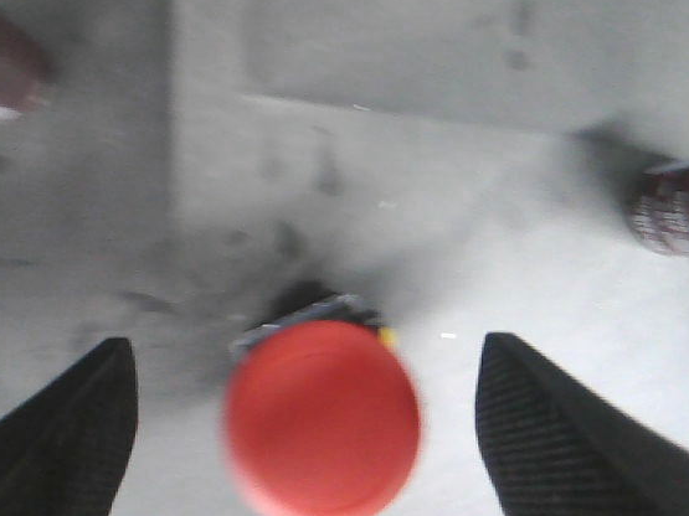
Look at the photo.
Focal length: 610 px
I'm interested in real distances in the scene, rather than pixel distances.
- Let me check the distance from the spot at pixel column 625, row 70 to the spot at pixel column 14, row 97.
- 19 centimetres
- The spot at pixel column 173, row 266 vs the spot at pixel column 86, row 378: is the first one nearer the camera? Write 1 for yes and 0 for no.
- 0
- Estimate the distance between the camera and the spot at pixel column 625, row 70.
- 20 centimetres
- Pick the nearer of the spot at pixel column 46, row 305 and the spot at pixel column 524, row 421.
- the spot at pixel column 524, row 421
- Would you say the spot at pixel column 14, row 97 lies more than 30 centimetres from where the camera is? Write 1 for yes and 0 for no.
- 0
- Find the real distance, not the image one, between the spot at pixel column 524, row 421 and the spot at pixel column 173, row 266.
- 12 centimetres
